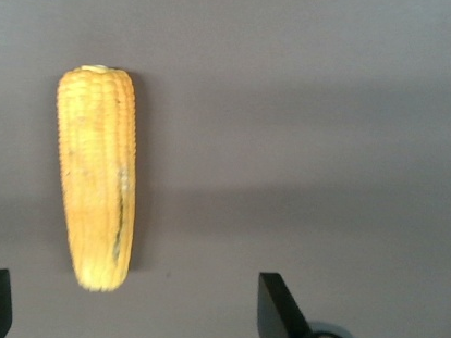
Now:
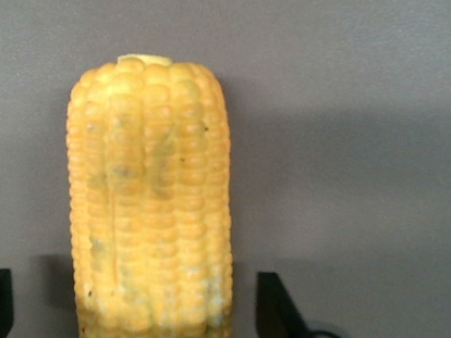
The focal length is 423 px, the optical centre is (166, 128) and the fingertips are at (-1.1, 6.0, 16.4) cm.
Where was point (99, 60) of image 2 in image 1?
[75, 61]
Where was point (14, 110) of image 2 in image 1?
[31, 86]
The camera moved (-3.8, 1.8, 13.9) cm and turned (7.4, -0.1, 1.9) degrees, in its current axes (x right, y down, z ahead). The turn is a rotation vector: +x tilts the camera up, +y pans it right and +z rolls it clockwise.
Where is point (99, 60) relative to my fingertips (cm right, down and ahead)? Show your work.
Match in image 1: (75, 61)
Lens distortion: small
With the camera's turn undone = (75, 61) rotated by (-7.4, 0.1, -1.9) degrees = (76, 119)
Parallax in y = 119 - 60 = 59 px
Pixels from centre = 119 - 128 = -9 px
Depth = (focal length · move down - pixels from centre · move ahead) / parallax = (423 · 1.8 - (-9) · 13.9) / 59 = (761.4 - (-125.1)) / 59 = 886.5 / 59 = 15.0 cm
Right of the camera = (x - centre x) · depth / focal length = (99 - 166) · 15.0 / 423 = -2.4 cm
Down from the camera = (y - centre y) · depth / focal length = (60 - 128) · 15.0 / 423 = -2.4 cm
From the fingertips = (right, down, depth) - fingertips = (-2.4, -2.4, 15.0) - (-1.1, 6.0, 16.4) = (-1.3, -8.4, -1.4) cm
Between the fingers? no
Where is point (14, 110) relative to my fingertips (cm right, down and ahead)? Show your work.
Match in image 1: (31, 86)
Lens distortion: small
With the camera's turn undone = (31, 86) rotated by (-7.4, 0.1, -1.9) degrees = (32, 145)
Parallax in y = 145 - 110 = 35 px
Pixels from centre = 145 - 128 = 17 px
Depth = (focal length · move down - pixels from centre · move ahead) / parallax = (423 · 1.8 - 17 · 13.9) / 35 = (761.4 - 236.3) / 35 = 525.1 / 35 = 15.0 cm
Right of the camera = (x - centre x) · depth / focal length = (14 - 166) · 15.0 / 423 = -5.4 cm
Down from the camera = (y - centre y) · depth / focal length = (110 - 128) · 15.0 / 423 = -0.6 cm
From the fingertips = (right, down, depth) - fingertips = (-5.4, -0.6, 15.0) - (-1.1, 6.0, 16.4) = (-4.3, -6.6, -1.4) cm
Between the fingers? no
